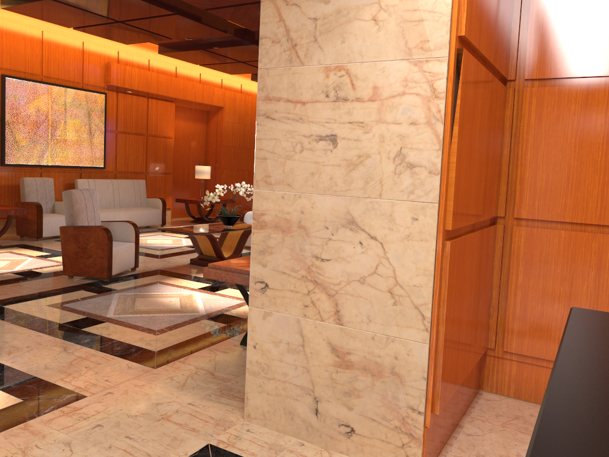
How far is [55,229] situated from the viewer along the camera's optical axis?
8.41 m

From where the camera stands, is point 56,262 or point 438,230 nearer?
point 438,230

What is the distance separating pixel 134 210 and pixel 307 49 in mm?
8252

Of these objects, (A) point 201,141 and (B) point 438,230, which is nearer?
(B) point 438,230

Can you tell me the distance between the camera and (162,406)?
9.35ft

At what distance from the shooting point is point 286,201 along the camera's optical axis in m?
2.55

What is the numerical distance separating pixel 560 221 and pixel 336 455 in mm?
1759

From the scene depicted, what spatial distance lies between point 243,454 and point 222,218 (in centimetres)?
472

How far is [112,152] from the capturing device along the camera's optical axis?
1037 centimetres

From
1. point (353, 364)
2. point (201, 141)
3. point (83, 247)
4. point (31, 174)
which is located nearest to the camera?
point (353, 364)

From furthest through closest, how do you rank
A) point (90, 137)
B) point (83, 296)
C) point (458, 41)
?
point (90, 137), point (83, 296), point (458, 41)

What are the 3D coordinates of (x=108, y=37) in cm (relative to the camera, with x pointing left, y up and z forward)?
(318, 275, 855)

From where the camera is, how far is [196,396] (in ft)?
9.84

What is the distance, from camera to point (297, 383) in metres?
2.56

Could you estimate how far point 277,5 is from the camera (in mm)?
2535

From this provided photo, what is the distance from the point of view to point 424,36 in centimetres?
218

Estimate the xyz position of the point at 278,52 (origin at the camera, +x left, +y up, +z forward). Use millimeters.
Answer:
(125, 749, 2543)

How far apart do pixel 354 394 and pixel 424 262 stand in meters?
0.71

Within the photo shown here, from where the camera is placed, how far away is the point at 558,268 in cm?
298

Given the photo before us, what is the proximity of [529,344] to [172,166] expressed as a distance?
32.6ft

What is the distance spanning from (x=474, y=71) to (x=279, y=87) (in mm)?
905

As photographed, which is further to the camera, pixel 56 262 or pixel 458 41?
pixel 56 262

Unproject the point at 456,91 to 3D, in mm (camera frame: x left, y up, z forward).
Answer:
(-662, 503, 2295)
